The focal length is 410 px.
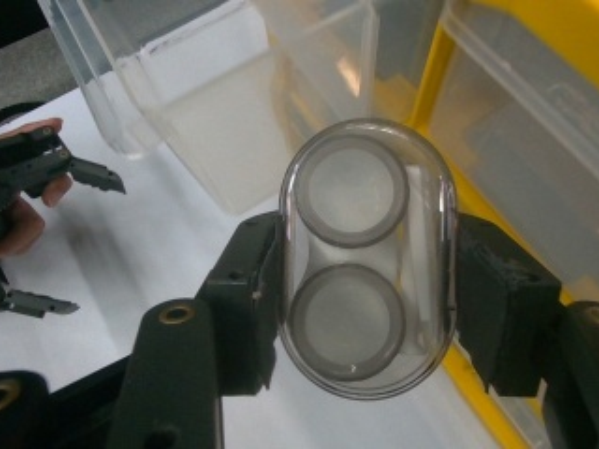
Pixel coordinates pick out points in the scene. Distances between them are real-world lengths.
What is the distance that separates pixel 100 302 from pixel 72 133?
197 mm

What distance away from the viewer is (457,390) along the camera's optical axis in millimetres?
334

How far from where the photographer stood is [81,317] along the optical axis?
39.2 cm

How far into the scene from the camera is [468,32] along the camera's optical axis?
0.109m

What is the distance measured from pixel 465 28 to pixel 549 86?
28 millimetres

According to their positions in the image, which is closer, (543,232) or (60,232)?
(543,232)

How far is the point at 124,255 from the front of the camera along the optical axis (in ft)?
1.340

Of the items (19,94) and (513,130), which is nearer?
(513,130)

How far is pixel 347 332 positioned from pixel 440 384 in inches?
11.93

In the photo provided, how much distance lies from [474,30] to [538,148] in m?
0.045

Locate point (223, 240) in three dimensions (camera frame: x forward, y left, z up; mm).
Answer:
(402, 73, -16)

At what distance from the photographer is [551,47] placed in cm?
9.1

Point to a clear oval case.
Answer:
(367, 255)

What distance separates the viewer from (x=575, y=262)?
140 mm

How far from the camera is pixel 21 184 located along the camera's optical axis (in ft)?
1.009

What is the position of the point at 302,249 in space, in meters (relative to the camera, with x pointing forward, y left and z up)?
(0.085, -0.001, -0.005)

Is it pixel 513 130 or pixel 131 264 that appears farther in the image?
pixel 131 264

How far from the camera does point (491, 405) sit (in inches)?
11.89
